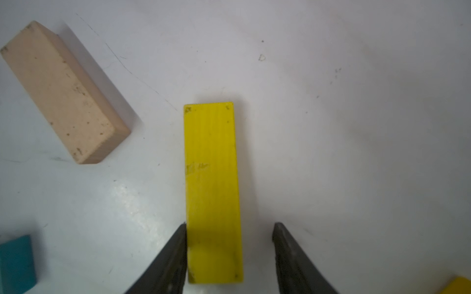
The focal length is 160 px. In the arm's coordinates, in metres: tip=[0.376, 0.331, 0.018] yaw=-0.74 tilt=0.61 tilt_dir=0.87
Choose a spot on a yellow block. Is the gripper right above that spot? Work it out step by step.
Yellow block: pixel (212, 178)
Spot straight below the gripper: (231, 234)
Error right in the picture ≈ -0.011 m
Error up in the picture ≈ 0.031 m
Picture right, in the arm's axes = (cos(yaw), sin(yaw)) = (cos(-0.74), sin(-0.74)) = (0.738, -0.674)
Picture up, in the arm's axes = (-sin(yaw), cos(yaw)) = (0.674, 0.738)
Move = error right · picture right + error up · picture up = -0.011 · (0.738, -0.674) + 0.031 · (0.674, 0.738) = (0.013, 0.030) m
New position = tip + move = (0.376, 0.331) + (0.013, 0.030) = (0.389, 0.361) m
Length of the move = √(0.013² + 0.030²) = 0.033 m
Lined up (within 0.02 m)? 0.033 ≥ 0.02, so no
